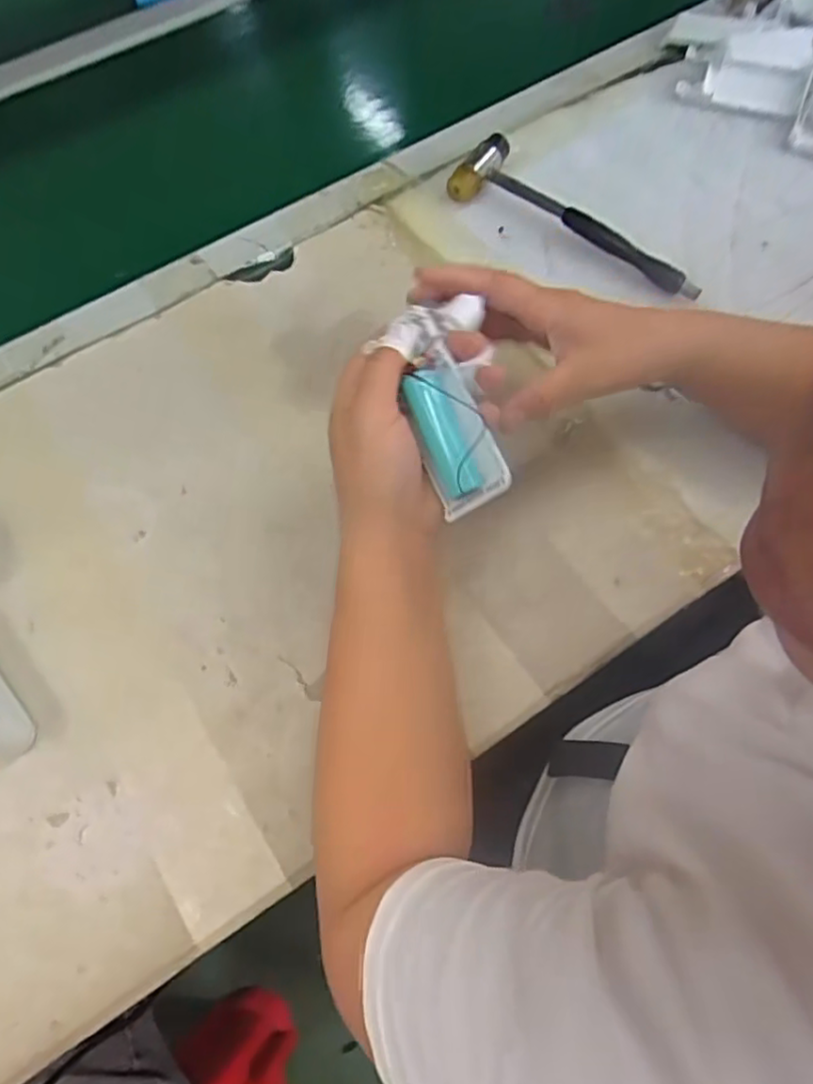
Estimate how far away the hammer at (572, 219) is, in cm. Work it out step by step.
Edges: (448, 179), (700, 289)
Real span parallel to the image plane ≈ 21.9 cm
Apparent span = sqrt((700 - 448)^2 + (289 - 179)^2) = 275 px
Focal length ≈ 650 px
Distance from the camera = focal length * real span / apparent span = 650 * 21.9 / 275 = 51.8 cm
